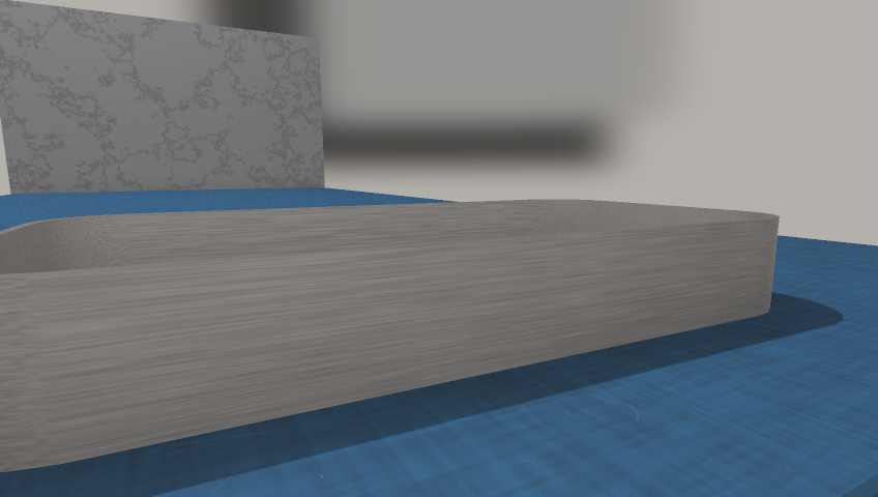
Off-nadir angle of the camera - 81 deg
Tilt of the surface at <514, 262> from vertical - 0 deg
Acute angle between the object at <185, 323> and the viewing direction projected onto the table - 64 deg
